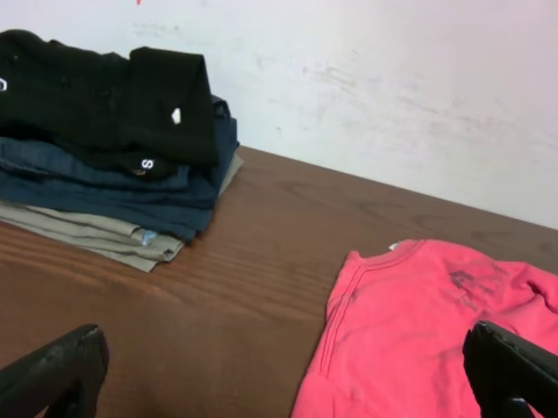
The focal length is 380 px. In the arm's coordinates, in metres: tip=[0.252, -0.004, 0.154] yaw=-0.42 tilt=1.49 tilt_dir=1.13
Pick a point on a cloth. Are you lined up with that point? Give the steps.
Cloth: pixel (79, 99)
Going straight down, the gripper lands: below the picture
Gap right in the picture ≈ -0.185 m
Gap up in the picture ≈ 0.297 m
Picture right, in the arm's axes = (cos(yaw), sin(yaw)) = (cos(-0.42), sin(-0.42)) = (0.913, -0.408)
Picture up, in the arm's axes = (-sin(yaw), cos(yaw)) = (0.408, 0.913)
Move = gap right × picture right + gap up × picture up = -0.185 × (0.913, -0.408) + 0.297 × (0.408, 0.913) = (-0.048, 0.347) m
New position = tip + move = (0.252, -0.004) + (-0.048, 0.347) = (0.204, 0.343) m
Distance to move = √((-0.048)² + 0.347²) = 0.350 m
Lined up (within 0.02 m)? 0.350 ≥ 0.02, so no
